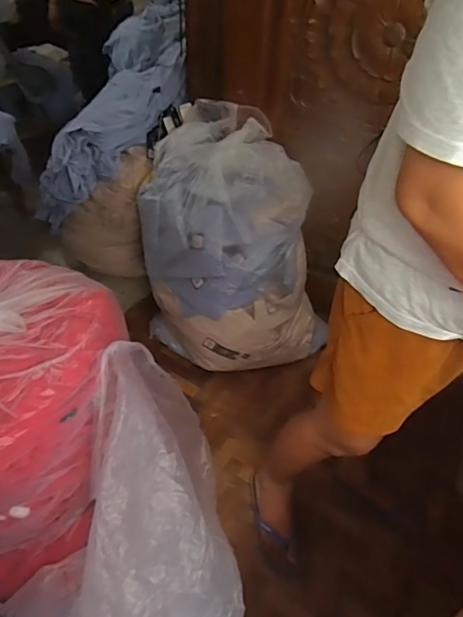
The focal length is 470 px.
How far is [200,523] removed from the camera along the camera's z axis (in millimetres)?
837

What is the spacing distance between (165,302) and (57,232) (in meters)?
0.66

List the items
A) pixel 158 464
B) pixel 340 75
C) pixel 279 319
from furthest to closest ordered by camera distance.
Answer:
1. pixel 279 319
2. pixel 340 75
3. pixel 158 464

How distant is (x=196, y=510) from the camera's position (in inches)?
33.36

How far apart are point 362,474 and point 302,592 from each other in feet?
1.18

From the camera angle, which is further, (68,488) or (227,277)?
(227,277)

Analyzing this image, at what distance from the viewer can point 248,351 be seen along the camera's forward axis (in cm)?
160.1

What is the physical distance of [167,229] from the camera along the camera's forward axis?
4.768ft

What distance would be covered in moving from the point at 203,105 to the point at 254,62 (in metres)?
0.22

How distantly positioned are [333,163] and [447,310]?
0.95 meters

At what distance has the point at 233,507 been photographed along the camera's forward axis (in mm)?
1405

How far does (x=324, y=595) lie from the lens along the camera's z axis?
1200 millimetres

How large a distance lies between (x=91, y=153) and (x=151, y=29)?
74.8 cm

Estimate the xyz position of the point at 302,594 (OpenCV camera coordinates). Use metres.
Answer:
(0.178, 0.721, 1.200)

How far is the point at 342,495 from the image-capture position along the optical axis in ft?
4.43

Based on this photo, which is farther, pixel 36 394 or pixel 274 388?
pixel 274 388

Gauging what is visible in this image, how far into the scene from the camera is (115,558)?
740mm

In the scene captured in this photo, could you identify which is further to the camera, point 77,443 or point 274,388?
point 274,388

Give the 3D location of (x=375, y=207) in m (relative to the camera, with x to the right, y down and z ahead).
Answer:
(0.208, -0.146, 0.678)

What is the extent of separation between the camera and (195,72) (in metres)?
1.70

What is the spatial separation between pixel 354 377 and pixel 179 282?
2.628 feet

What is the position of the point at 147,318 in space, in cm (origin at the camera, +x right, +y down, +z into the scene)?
(-34.5, 4.3, 195.0)

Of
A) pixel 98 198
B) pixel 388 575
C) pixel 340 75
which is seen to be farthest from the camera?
pixel 98 198
